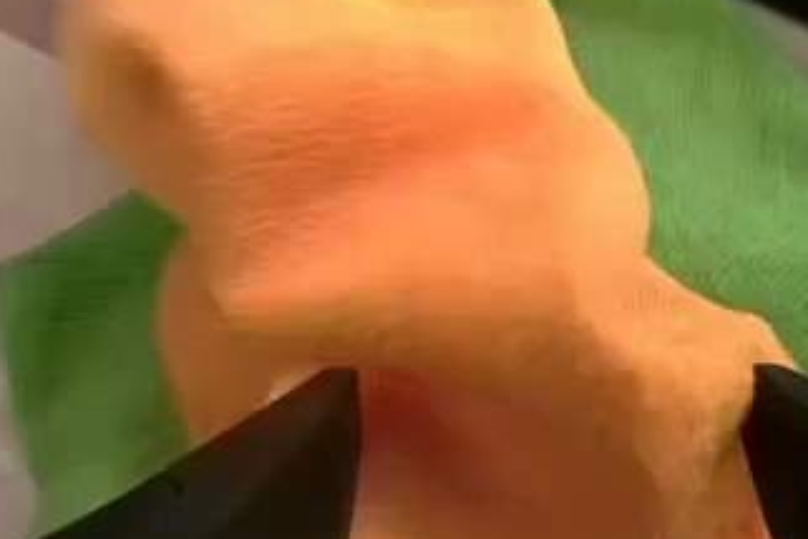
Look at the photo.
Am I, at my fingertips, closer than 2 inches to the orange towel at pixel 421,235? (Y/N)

Y.

